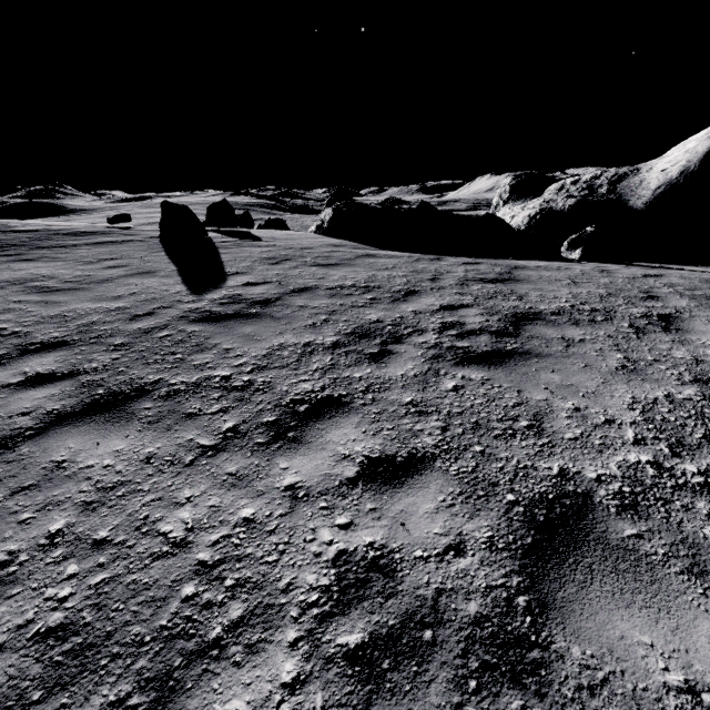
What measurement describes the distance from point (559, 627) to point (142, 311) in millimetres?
6669

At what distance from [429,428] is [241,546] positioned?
5.89 feet

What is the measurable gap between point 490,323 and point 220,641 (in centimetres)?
507

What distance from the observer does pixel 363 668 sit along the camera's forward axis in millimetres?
1648

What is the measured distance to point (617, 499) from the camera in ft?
8.18

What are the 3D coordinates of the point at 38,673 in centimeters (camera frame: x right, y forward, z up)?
(-147, 165, -148)

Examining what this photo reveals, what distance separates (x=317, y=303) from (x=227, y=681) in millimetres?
5380

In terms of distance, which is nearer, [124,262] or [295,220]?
[124,262]

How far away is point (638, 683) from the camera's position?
1.59 metres

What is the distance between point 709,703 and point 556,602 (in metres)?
0.61

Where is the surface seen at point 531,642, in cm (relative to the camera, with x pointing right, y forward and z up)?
(86, 173, -140)

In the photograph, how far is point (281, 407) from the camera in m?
3.54

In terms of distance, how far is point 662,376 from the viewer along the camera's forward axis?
4.01 meters

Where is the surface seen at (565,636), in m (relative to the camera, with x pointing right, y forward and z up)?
(1.04, 1.76, -1.39)

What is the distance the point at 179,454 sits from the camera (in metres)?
2.95

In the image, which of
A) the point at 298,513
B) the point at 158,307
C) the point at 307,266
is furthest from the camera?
the point at 307,266

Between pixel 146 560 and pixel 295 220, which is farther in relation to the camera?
pixel 295 220

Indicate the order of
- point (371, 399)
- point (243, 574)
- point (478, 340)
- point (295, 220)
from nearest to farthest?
1. point (243, 574)
2. point (371, 399)
3. point (478, 340)
4. point (295, 220)

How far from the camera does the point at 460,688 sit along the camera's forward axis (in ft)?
5.19

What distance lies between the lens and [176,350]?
4.76 metres

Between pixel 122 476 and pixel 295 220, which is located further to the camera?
pixel 295 220

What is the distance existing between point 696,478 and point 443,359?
96.6 inches

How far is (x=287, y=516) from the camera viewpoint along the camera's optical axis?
2.40 meters
